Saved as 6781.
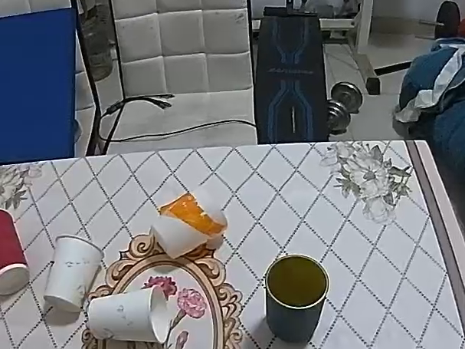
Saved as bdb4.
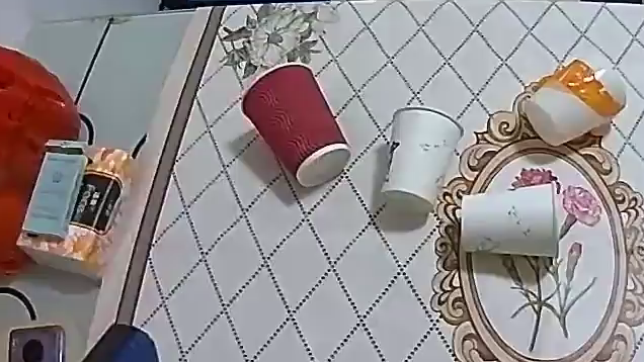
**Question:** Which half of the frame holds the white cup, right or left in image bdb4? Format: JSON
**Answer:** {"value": "right"}

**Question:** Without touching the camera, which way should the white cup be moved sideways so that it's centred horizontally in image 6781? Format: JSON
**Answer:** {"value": "right"}

